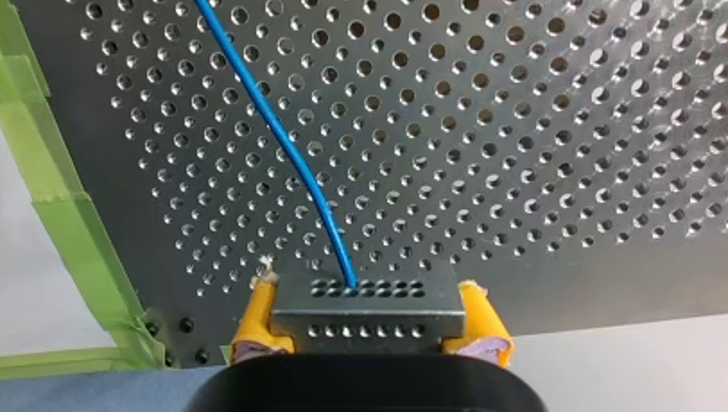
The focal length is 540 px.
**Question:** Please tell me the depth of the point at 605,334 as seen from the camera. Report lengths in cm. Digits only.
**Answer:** 36.3

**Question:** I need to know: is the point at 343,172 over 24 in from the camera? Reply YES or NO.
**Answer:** NO

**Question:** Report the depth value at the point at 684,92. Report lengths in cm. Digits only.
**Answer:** 28.7

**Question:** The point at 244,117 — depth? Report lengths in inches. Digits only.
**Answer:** 12.6

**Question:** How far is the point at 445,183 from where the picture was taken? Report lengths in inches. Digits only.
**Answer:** 12.8

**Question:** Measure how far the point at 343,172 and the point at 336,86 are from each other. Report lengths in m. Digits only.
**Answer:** 0.053

